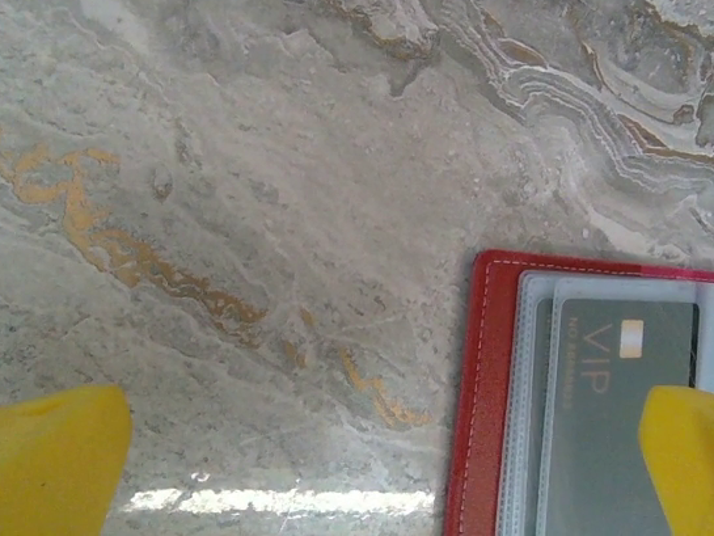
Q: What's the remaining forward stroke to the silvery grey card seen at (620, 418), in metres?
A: 0.052 metres along the approach axis.
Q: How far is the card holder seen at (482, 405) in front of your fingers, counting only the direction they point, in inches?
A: I'd say 1.6 inches.
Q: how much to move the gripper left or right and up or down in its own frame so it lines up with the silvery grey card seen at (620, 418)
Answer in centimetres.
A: The in-plane displacement from the gripper axis to the silvery grey card seen at (620, 418) amounts to 7.6 centimetres right and 5.5 centimetres down.
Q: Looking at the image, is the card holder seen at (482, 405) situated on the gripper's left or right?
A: I'd say right.
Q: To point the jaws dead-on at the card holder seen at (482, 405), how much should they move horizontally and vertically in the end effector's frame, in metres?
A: To center the card holder seen at (482, 405) on the tool axis, the gripper moves 0.028 metres right and 0.039 metres down.
